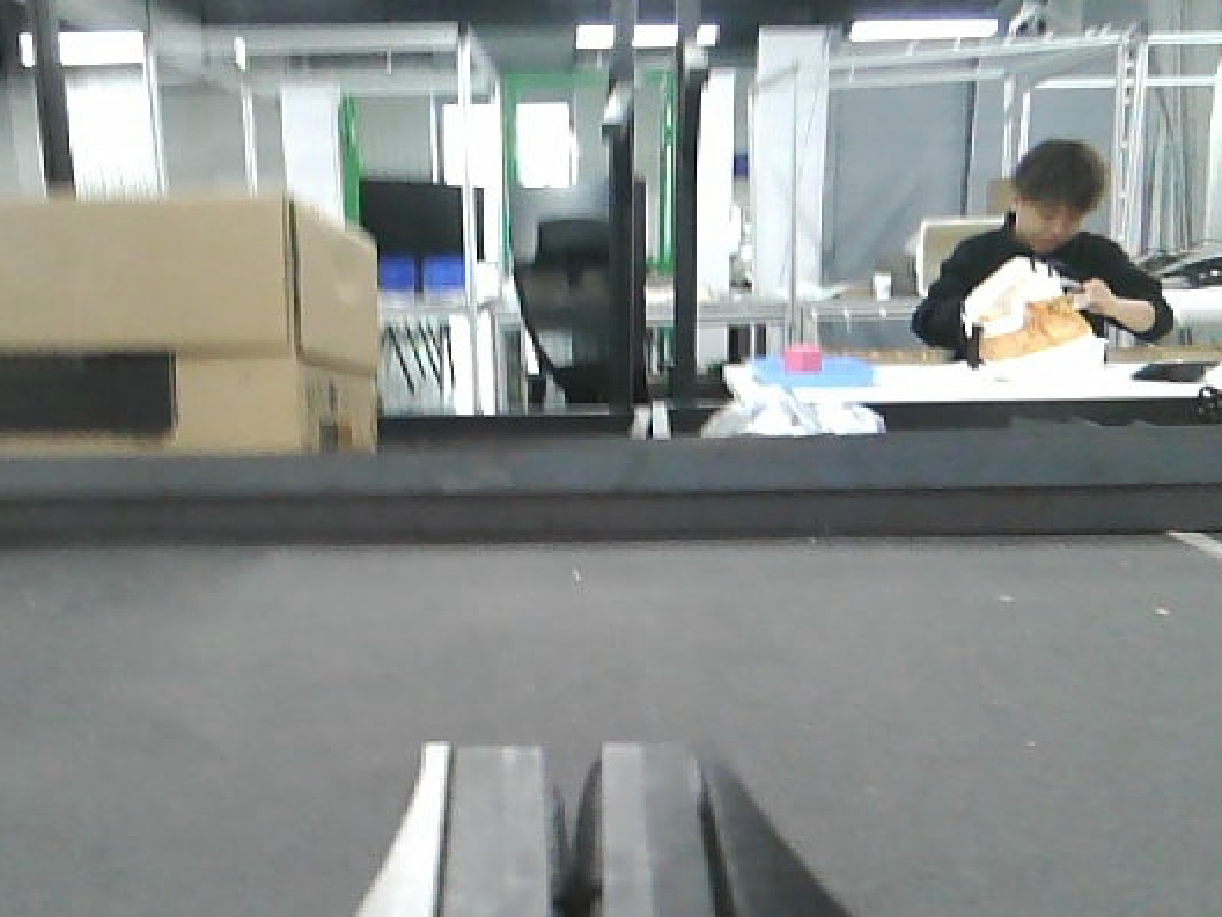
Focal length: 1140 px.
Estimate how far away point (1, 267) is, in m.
0.957
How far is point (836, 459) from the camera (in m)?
0.901
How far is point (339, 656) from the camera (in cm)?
69.5
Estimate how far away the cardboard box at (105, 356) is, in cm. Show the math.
Real span ≈ 20.4 cm
Edge pixels: (105, 202), (105, 450)
Apparent span = 450 - 202 = 248 px
Distance = focal length × real span / apparent span = 1140 × 20.4 / 248 = 93.8 cm
